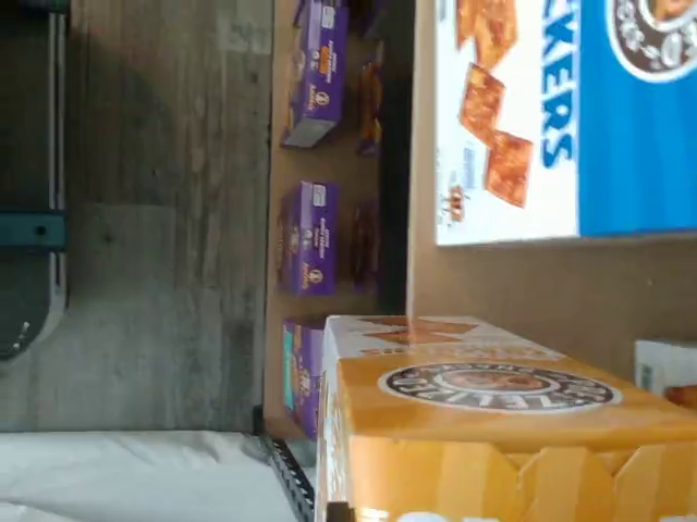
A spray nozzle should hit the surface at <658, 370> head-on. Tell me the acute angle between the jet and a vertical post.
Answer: 90 deg.
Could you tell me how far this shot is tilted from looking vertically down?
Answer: 13 deg.
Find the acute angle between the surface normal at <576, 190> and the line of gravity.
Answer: 89 deg.
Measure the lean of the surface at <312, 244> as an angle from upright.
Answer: 88 deg.
